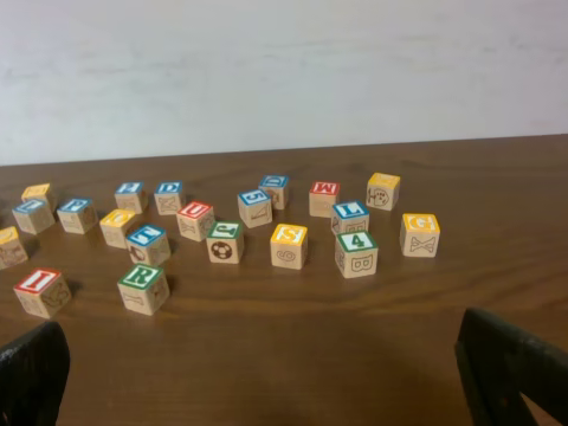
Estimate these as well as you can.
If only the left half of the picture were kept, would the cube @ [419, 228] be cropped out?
yes
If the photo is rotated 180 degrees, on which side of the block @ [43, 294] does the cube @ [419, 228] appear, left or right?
left
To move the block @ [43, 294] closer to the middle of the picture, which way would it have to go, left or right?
right
